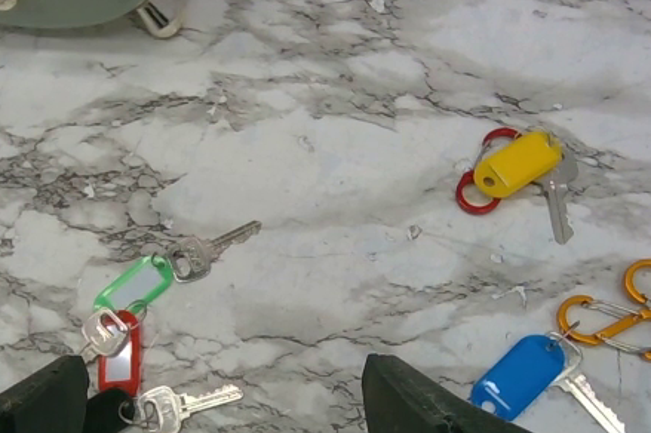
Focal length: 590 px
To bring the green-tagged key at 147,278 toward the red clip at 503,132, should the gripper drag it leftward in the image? no
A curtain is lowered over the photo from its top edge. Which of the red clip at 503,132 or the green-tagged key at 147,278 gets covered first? the red clip
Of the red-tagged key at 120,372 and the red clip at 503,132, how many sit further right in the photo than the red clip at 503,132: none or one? none
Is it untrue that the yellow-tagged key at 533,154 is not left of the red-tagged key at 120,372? no
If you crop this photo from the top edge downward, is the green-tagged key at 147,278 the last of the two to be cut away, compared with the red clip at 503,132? yes
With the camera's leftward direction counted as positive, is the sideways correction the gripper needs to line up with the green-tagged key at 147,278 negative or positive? positive
